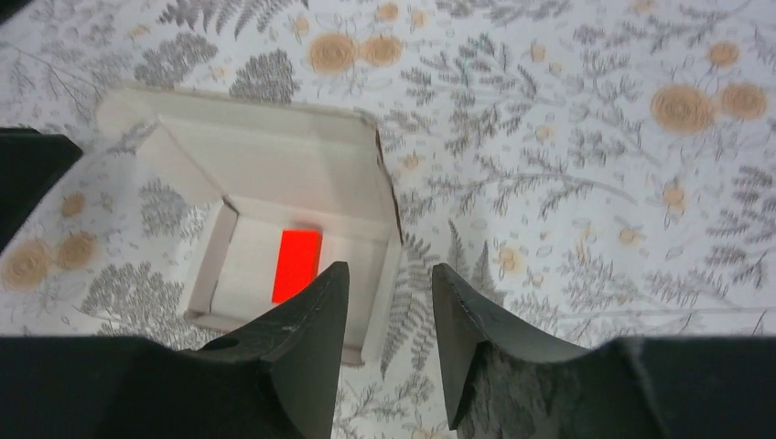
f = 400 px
If the arm jogs its gripper a bit to the left in the camera image, does that move it toward or away from the red block near x=295, y=273?
A) toward
B) away from
Answer: A) toward
Would a small rightward step of the gripper, as seen by the wrist camera, shrink its side-to-side gap to the red block near x=295, y=273?
A) yes
B) no
Answer: B) no
